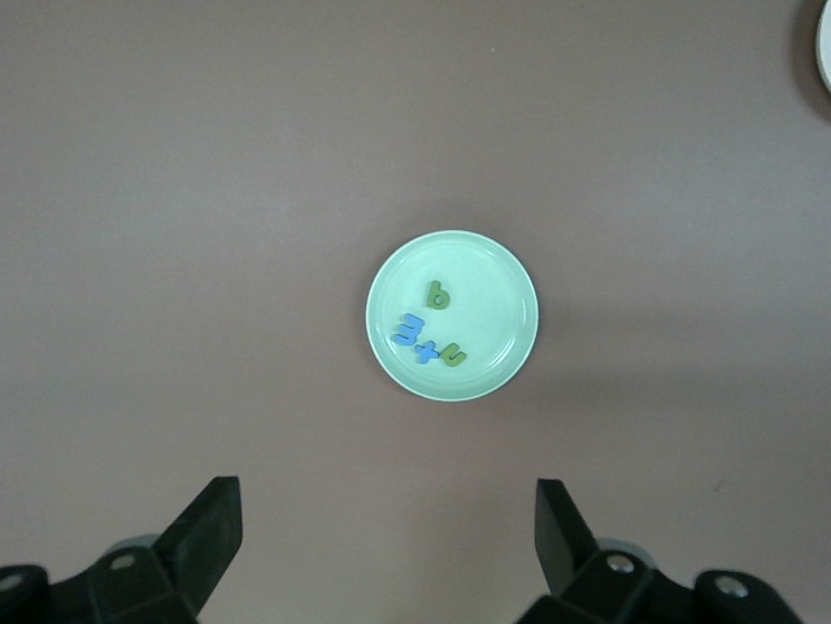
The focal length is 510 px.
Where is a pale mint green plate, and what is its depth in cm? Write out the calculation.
Position in the image: (483, 312)
Endpoints: (366, 315), (538, 315)
Size in pixels = 538 − 366 = 172 px
True size ≈ 19.9 cm
Depth = focal length × true size / size in pixels = 510 × 19.9 / 172 = 59.0 cm
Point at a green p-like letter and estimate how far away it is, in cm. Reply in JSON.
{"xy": [436, 298], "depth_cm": 60.3}
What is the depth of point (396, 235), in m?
0.60
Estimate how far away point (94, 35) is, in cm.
57.4
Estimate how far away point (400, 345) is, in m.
0.61
